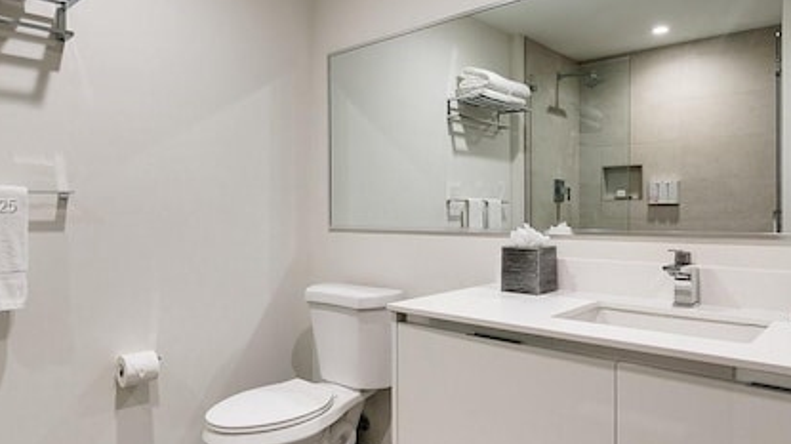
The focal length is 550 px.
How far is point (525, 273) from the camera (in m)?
1.717
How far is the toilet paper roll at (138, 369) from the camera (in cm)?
196.0
